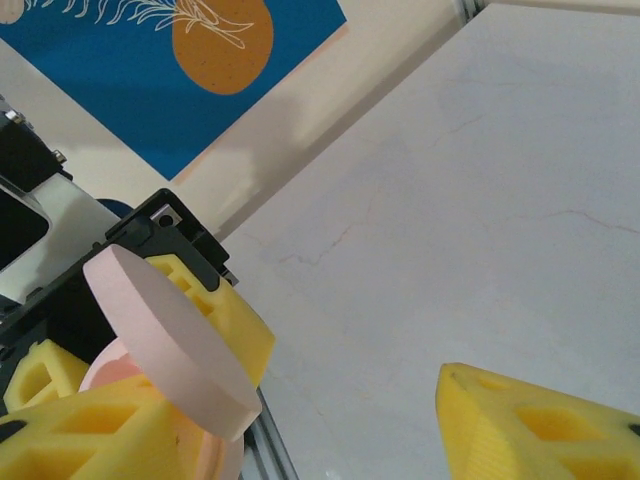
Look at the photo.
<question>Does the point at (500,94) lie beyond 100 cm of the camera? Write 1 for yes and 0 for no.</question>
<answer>0</answer>
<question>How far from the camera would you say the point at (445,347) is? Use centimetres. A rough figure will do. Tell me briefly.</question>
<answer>41 cm, roughly.</answer>
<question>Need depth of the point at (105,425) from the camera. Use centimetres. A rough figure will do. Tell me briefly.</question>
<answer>Close to 7 cm.</answer>
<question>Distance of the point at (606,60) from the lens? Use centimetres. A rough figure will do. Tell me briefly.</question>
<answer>51 cm, roughly.</answer>
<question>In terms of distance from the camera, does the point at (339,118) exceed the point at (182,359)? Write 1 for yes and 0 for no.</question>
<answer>1</answer>
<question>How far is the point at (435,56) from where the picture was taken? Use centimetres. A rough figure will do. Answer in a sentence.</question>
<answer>It's 71 cm away.</answer>
